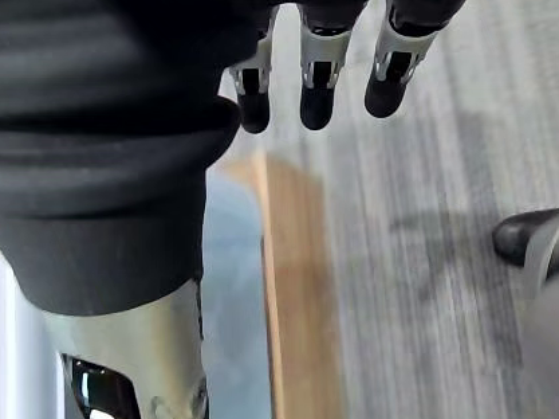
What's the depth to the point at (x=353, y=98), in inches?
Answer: 24.7 inches
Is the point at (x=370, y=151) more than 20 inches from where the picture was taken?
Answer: yes
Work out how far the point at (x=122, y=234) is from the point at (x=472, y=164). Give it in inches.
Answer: 22.3 inches
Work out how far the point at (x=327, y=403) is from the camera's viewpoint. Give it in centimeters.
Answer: 60.2 centimeters
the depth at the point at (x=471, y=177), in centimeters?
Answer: 54.9 centimeters
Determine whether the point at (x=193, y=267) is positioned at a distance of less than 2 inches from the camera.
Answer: no
